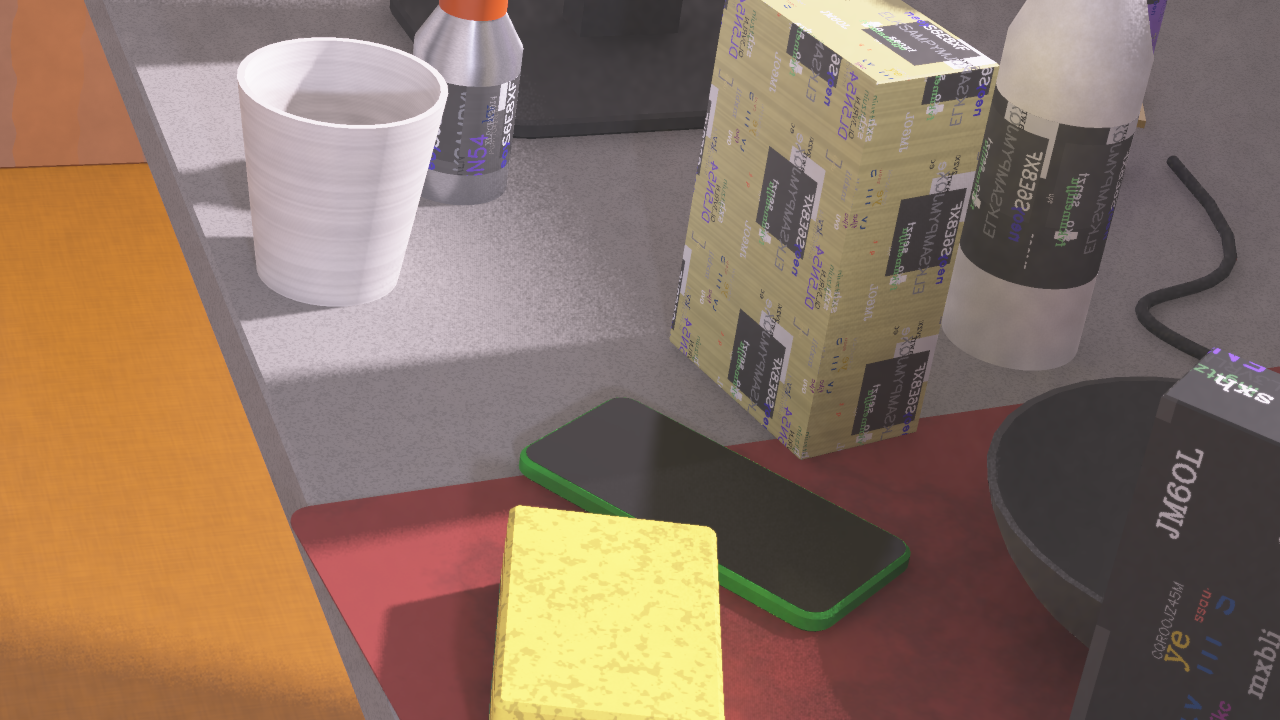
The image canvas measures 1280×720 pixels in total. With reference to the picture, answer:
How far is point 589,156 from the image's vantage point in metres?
1.18

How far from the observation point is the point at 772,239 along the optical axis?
963 mm

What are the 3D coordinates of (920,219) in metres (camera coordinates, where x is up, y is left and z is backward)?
(0.053, -0.106, -0.941)

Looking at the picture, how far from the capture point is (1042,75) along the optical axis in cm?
99.9

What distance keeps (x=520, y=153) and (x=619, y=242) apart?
0.09 metres

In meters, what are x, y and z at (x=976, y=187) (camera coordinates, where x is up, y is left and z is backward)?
(0.072, -0.141, -1.046)

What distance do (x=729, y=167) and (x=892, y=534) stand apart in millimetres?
161

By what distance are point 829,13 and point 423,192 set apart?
25.3cm

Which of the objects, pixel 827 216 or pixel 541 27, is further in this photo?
pixel 541 27

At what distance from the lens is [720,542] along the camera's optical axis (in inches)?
35.62

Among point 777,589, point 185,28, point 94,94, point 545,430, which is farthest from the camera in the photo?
point 94,94

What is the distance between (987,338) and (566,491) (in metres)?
0.23

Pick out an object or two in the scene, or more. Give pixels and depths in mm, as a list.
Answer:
- cup (336, 174): 987 mm

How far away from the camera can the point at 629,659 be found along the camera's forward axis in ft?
2.61

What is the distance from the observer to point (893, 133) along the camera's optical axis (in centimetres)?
90.9

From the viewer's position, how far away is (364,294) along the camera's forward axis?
1031 millimetres

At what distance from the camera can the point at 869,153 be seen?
2.979 ft

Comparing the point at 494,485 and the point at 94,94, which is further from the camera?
the point at 94,94
